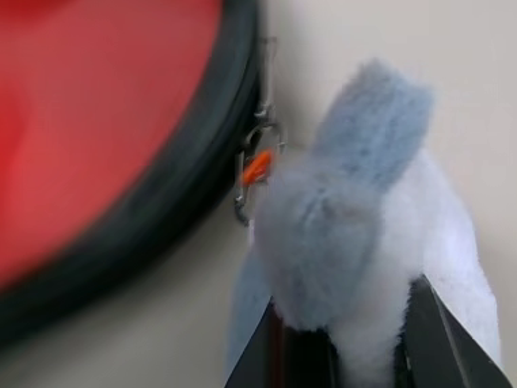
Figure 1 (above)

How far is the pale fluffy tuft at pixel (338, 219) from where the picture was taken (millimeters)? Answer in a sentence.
It's 61 mm away.
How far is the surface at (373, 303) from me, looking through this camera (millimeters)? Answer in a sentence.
It's 66 mm away.
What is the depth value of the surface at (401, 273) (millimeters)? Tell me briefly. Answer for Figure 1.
Approximately 68 mm.
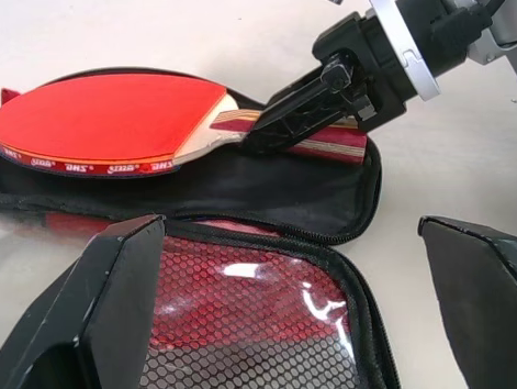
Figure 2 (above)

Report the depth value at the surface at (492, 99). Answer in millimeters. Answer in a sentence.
The depth is 346 mm.
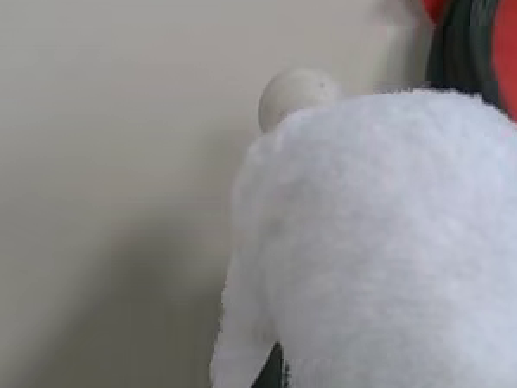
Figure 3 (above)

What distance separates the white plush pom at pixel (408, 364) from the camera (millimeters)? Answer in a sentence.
I'd estimate 57 mm.
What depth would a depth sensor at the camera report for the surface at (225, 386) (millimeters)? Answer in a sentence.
Its depth is about 98 mm.
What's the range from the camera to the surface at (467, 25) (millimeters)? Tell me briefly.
178 mm from the camera.
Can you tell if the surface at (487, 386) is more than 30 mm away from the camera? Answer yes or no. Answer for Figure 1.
yes
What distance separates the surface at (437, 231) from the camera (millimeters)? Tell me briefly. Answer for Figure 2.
98 mm, roughly.
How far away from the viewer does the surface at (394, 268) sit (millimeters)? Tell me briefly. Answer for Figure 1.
Roughly 68 mm.
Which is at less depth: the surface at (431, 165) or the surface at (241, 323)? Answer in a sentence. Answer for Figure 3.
It's the surface at (431, 165).
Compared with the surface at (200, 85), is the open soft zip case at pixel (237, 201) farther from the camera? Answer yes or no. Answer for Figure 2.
no
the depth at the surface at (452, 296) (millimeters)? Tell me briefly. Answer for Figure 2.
Close to 89 mm.
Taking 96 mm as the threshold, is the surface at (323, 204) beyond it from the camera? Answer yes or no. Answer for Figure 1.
no
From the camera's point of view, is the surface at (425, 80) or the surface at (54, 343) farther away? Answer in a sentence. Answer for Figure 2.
The more distant is the surface at (425, 80).
